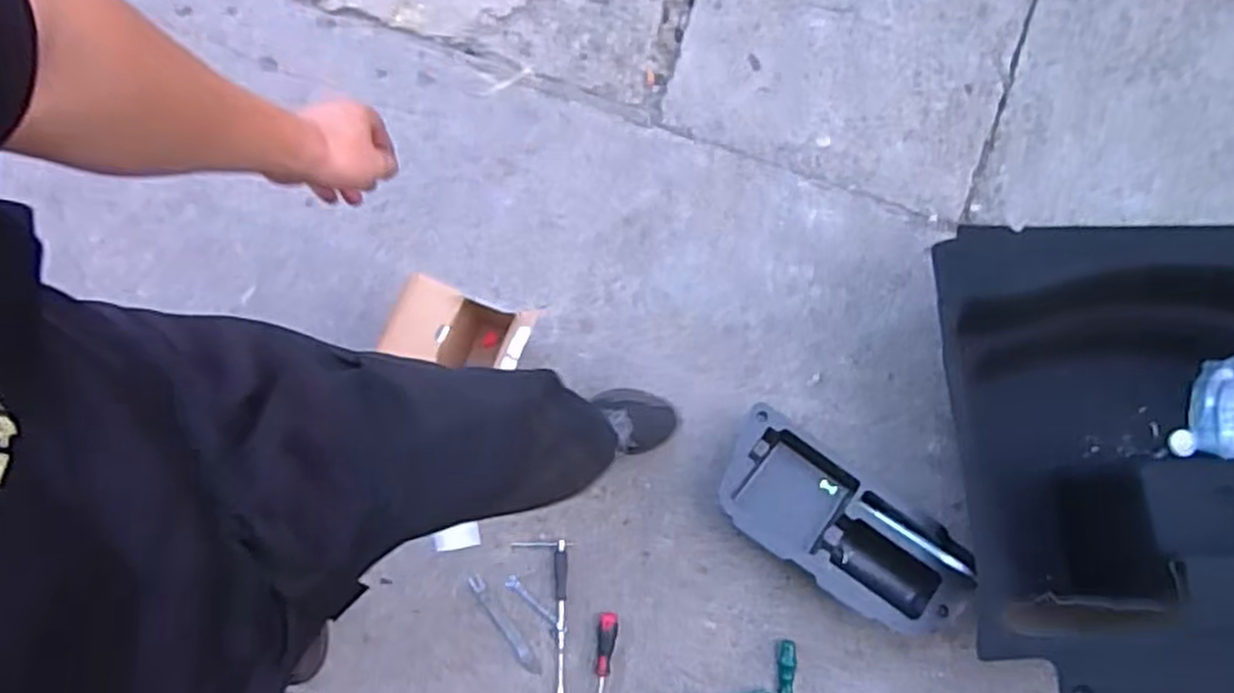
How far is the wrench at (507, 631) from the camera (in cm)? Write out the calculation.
Edges: (468, 577), (537, 674)
Real size parallel to the image plane: about 20.6 cm
Size in pixels = sqrt((537 - 468)^2 + (674 - 577)^2) = 119 px
Focal length: about 770 px
Distance from the camera = focal length * real size / size in pixels = 770 * 20.6 / 119 = 133.3 cm
